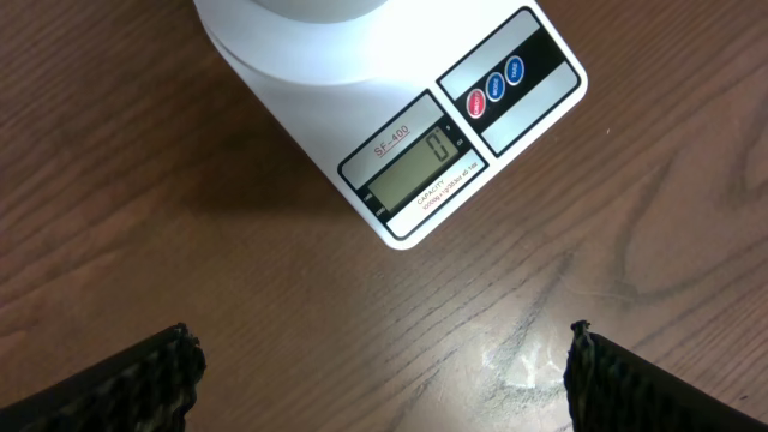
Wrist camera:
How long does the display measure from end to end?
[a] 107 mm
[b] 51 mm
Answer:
b
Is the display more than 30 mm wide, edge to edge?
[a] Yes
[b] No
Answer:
b
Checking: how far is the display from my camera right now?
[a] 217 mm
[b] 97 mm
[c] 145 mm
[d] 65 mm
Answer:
a
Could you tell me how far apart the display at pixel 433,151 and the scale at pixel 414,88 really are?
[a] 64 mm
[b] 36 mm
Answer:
b
